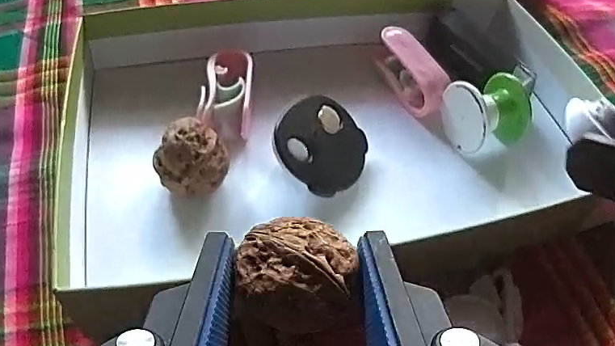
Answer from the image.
Operator: Compute the real length of the pink clip at (409, 68). Reply in plain English.
Robot: 4.6 centimetres or so.
Operator: Give me the range from the camera to the pink clip at (409, 68). Reply in plain English.
Robot: Roughly 23.0 centimetres from the viewpoint.
